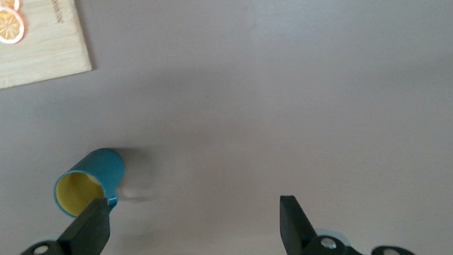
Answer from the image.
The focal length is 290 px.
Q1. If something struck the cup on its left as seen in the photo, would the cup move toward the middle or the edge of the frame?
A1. the middle

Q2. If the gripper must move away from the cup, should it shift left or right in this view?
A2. right

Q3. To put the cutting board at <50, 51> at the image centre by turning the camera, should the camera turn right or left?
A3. left

